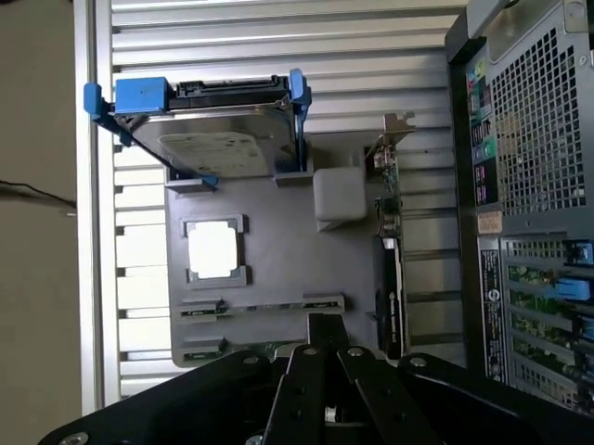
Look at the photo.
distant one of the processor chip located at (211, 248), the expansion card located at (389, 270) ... the processor chip
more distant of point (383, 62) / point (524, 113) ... point (383, 62)
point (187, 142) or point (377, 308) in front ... point (187, 142)
